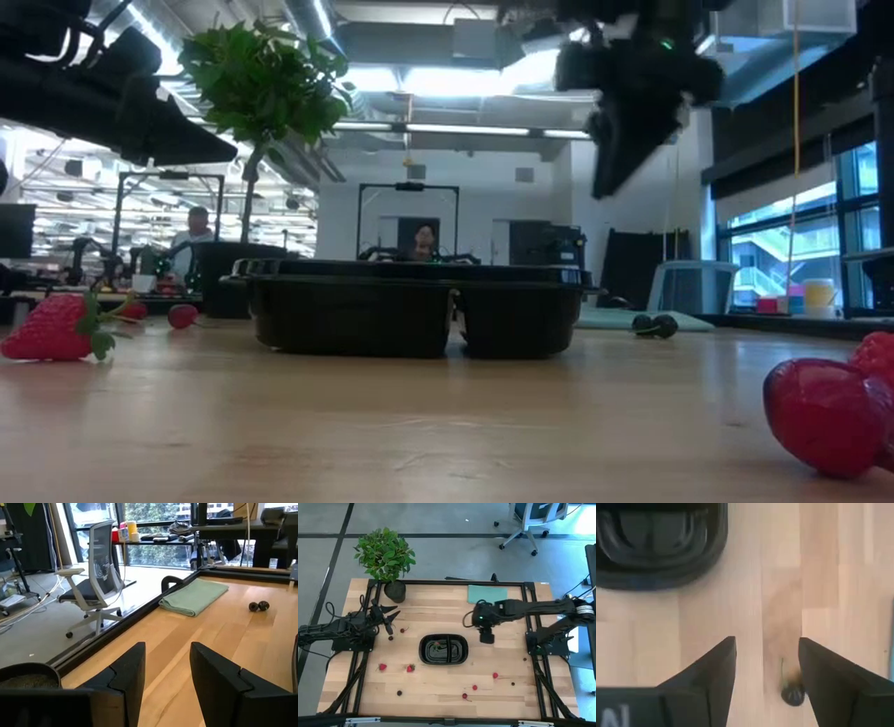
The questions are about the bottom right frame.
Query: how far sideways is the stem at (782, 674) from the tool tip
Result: 3.0 centimetres to the right
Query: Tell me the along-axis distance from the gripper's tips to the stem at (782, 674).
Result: 10.9 centimetres
